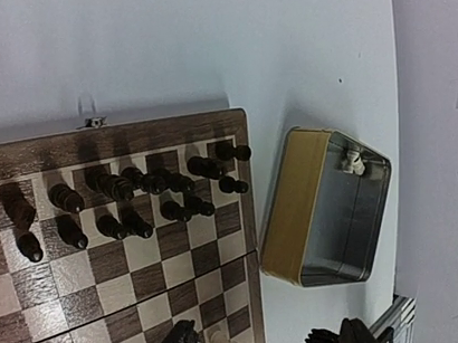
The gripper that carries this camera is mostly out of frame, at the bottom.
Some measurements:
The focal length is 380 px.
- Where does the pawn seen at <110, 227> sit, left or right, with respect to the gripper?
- left
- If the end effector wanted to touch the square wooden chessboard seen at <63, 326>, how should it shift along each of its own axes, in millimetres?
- Move the gripper 156 mm left, 136 mm down and 89 mm forward.
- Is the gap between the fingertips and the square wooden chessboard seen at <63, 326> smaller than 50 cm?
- Yes.
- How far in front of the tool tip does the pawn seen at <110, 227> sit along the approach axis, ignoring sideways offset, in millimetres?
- I'd say 135 mm.
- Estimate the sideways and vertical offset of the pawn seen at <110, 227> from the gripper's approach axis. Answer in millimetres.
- The alignment correction needed for the pawn seen at <110, 227> in the tool frame is 114 mm left and 72 mm down.
